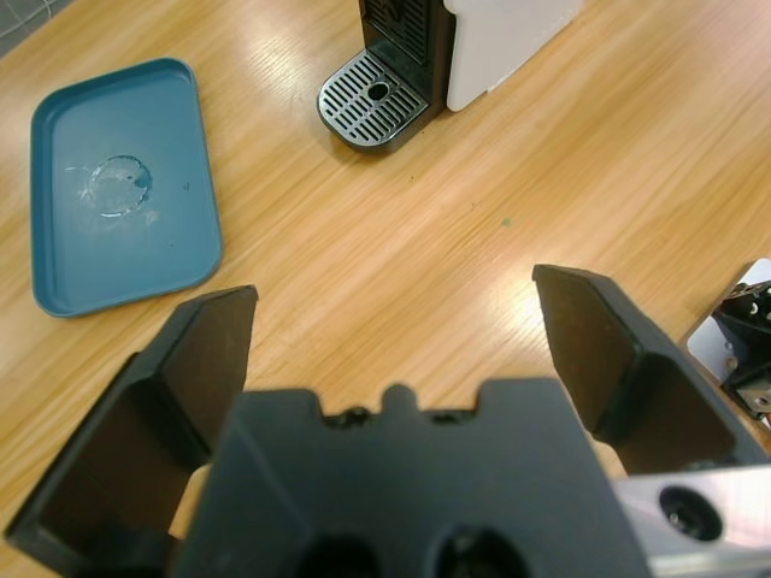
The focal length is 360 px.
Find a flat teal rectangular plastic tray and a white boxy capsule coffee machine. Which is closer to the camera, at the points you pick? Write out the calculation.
Flat teal rectangular plastic tray: at (121, 188), depth ≈ 33.1 cm
White boxy capsule coffee machine: at (500, 36), depth ≈ 28.0 cm
Depths: 28.0 < 33.1
Closer: white boxy capsule coffee machine
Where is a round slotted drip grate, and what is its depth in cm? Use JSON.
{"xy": [375, 95], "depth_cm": 31.2}
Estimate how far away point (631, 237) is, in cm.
30.6
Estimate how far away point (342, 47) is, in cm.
35.2
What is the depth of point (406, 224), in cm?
31.7
